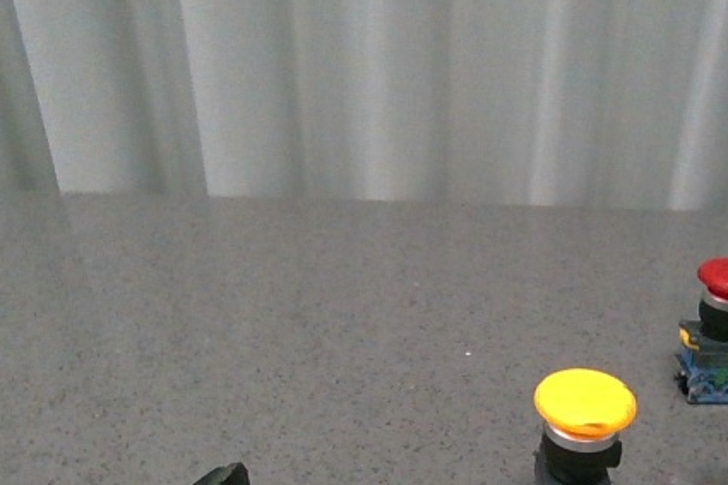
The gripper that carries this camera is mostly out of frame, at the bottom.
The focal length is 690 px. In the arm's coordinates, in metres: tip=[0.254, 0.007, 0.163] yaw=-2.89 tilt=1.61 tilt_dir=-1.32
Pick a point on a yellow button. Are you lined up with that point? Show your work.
Yellow button: at (579, 463)
Going straight down, the gripper lands: below the image
Offset right in the image ≈ 0.040 m
Offset up in the image ≈ 0.125 m
Image right, in the arm's axes = (cos(yaw), sin(yaw)) = (cos(-2.89), sin(-2.89)) = (-0.969, -0.249)
Image up, in the arm's axes = (-sin(yaw), cos(yaw)) = (0.249, -0.969)
Move = offset right * image right + offset up * image up = 0.040 * (-0.969, -0.249) + 0.125 * (0.249, -0.969) = (-0.008, -0.131) m
New position = tip + move = (0.254, 0.007) + (-0.008, -0.131) = (0.246, -0.124) m
Length of the move = sqrt((-0.008)^2 + (-0.131)^2) = 0.131 m
Lined up (within 0.02 m)? 0.131 >= 0.02, so no
